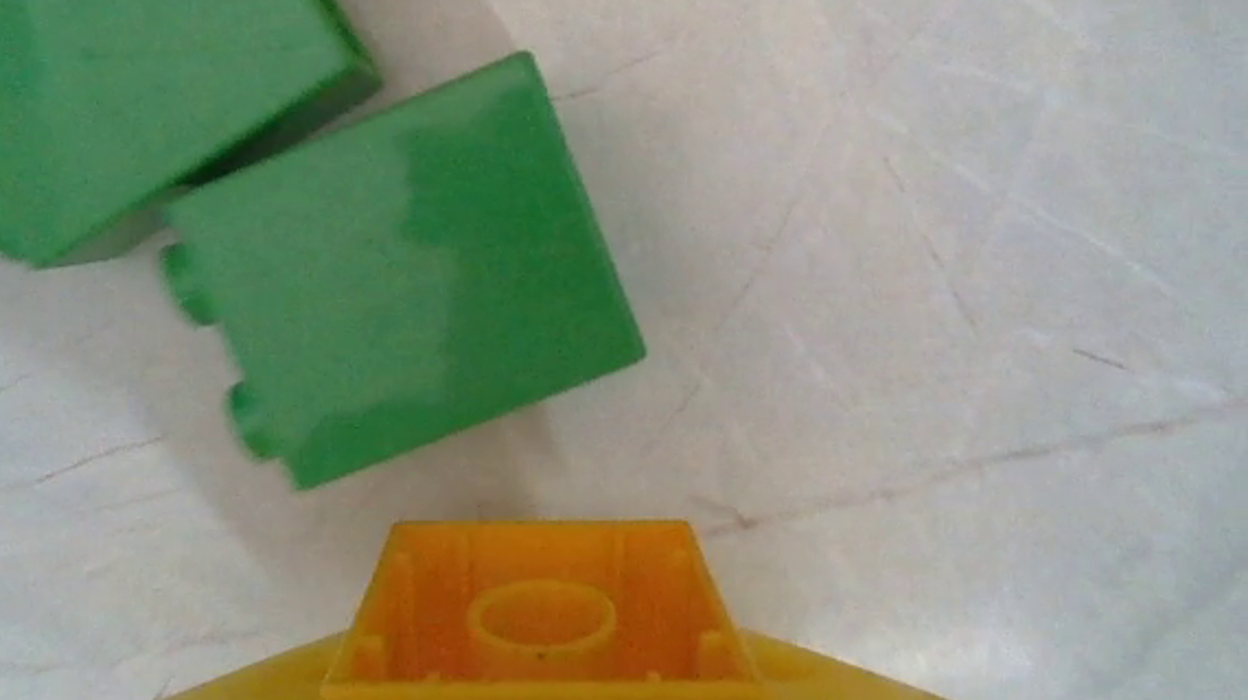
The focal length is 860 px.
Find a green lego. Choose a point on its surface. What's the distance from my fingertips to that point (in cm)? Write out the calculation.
Where the fingertips would meet: at (542, 677), depth ≈ 9.3 cm
Green lego: at (408, 278), depth ≈ 8.2 cm
Forward = object depth − fingertip depth = 8.2 − 9.3 = -1.1 cm
Right of the fingertips ≈ -1.3 cm
Down from the fingertips ≈ -4.2 cm
Distance = √(forward² + right² + down²) = √((-1.1)² + (-1.3)² + (-4.2)²) = 4.5 cm
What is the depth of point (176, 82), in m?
0.079
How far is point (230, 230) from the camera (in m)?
0.081
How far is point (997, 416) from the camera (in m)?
0.099
